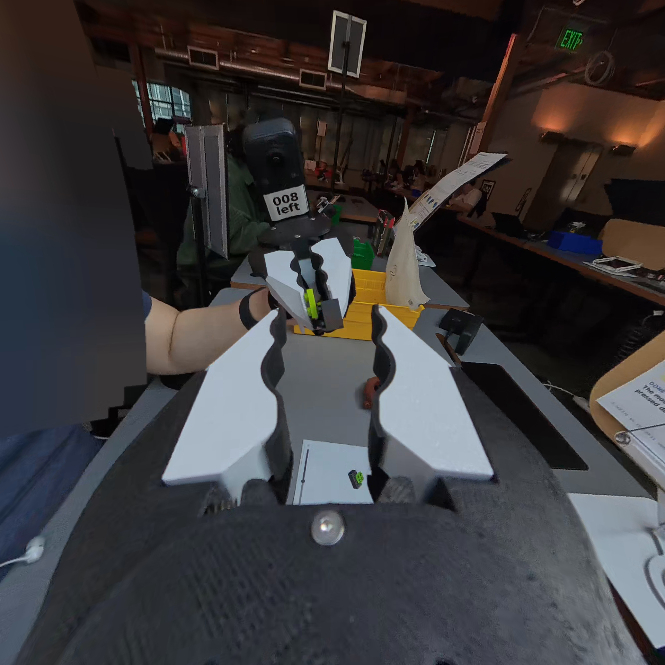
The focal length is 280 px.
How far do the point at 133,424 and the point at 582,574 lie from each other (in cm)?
47.4

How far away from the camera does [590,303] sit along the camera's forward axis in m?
2.377

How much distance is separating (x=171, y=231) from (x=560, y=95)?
6858 mm

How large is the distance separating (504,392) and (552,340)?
2355mm

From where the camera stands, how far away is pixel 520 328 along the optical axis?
8.314ft

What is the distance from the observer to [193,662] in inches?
1.45

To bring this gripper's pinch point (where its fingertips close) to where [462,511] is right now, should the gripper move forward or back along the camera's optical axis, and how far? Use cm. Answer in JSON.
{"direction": "back", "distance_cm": 9.7}

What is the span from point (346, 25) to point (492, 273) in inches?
120.62

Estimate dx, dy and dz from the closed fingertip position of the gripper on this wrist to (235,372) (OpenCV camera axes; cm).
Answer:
(-3.0, 2.6, -6.2)

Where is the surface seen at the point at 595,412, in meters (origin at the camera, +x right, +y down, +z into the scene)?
(0.318, 0.096, 0.337)

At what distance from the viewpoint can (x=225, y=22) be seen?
370.1 cm

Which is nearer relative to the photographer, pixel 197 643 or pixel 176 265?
pixel 197 643

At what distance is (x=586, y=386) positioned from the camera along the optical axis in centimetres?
185.2

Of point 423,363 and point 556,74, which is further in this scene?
point 556,74

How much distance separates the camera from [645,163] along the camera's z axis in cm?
498.3

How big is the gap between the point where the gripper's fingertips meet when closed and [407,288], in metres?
0.479

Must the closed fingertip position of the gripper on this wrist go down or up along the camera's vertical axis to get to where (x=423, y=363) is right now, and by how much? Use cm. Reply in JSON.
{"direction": "down", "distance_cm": 2.4}

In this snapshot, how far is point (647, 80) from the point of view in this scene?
14.047 feet

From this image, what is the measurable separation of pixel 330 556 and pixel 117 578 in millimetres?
36

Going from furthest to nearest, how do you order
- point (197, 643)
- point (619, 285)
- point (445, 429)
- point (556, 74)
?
point (556, 74), point (619, 285), point (445, 429), point (197, 643)

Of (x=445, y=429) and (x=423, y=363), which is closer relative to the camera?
(x=445, y=429)

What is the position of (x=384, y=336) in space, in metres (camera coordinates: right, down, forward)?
(0.020, 0.002, 0.109)

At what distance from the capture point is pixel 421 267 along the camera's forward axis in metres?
1.212

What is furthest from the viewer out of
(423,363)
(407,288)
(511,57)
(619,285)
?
(511,57)

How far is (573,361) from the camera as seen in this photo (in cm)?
211.5

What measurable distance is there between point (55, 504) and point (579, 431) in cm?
75.1

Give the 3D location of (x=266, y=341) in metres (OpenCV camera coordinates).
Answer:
(-0.025, 0.004, 0.107)
